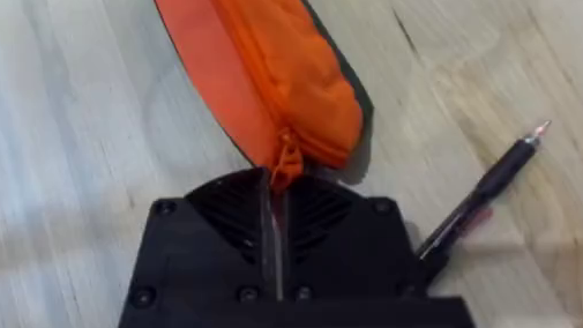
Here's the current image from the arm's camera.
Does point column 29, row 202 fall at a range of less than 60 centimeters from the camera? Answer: yes
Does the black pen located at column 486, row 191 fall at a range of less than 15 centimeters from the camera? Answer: no
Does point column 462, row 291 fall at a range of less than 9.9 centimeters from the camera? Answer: no
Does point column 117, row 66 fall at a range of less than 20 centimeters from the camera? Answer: no
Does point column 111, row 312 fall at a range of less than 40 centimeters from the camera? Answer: yes
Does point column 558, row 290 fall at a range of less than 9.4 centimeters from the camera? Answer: no
